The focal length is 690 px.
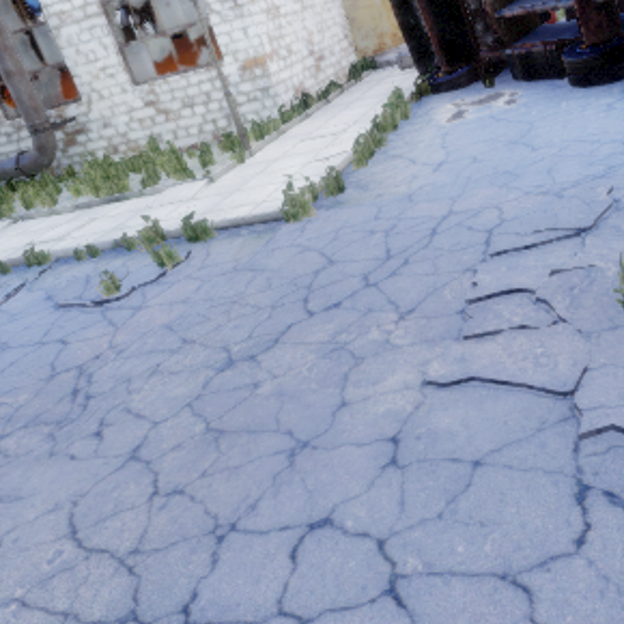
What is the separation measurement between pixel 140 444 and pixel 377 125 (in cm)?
905

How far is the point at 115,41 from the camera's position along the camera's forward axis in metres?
18.2

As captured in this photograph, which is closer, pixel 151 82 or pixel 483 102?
pixel 483 102

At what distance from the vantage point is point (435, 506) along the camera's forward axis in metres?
3.69

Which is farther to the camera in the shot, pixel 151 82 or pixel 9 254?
pixel 151 82

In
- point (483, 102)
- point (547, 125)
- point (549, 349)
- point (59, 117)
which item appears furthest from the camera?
point (59, 117)

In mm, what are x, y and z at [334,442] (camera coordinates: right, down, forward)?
(175, 843, 4531)

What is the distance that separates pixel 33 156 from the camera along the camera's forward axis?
63.1ft

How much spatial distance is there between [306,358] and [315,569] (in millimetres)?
2315

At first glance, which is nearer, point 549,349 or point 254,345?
point 549,349

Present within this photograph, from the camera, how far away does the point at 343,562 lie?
11.7ft

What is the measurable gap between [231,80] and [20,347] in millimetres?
11227

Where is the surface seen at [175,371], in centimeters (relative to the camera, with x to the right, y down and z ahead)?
(-116, 51, 630)

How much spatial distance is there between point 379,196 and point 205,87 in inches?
400

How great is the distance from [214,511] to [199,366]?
207cm

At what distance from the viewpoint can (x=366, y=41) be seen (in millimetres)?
22614

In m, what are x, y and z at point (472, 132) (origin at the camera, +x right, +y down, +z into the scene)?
(2.67, -2.95, 10.94)

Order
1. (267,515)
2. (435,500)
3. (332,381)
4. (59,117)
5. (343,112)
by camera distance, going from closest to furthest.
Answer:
1. (435,500)
2. (267,515)
3. (332,381)
4. (343,112)
5. (59,117)

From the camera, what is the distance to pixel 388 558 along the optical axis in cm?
349

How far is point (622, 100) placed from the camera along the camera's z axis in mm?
9958

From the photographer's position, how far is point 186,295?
316 inches

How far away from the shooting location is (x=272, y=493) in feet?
14.0

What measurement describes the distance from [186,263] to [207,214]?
230 cm
